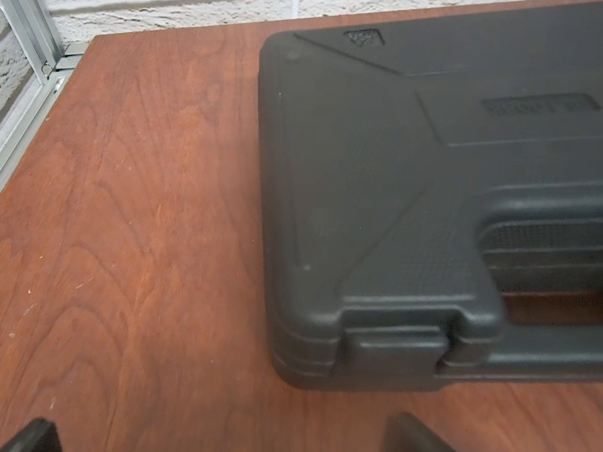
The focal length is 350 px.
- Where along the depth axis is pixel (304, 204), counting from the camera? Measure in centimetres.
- Estimated at 13.7 cm.
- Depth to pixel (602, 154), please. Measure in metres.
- It's 0.161 m away.
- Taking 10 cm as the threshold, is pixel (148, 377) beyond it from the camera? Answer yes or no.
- Yes.
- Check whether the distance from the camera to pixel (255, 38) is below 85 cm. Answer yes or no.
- Yes.
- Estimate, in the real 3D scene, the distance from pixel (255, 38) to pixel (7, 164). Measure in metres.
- Somewhere around 0.266 m.
